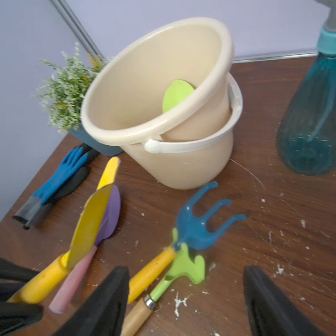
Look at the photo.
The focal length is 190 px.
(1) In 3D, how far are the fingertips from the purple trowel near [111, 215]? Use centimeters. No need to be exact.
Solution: 32
